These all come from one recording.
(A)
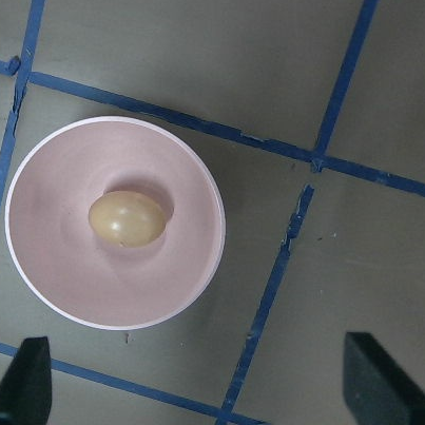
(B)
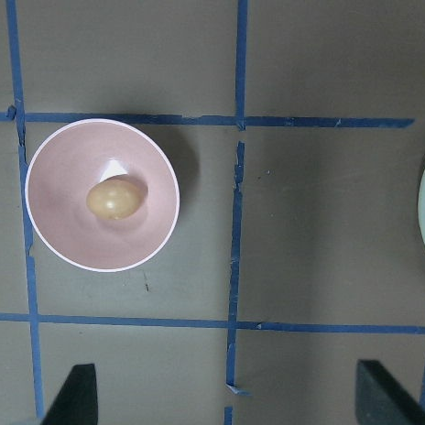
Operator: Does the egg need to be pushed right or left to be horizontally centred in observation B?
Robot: right
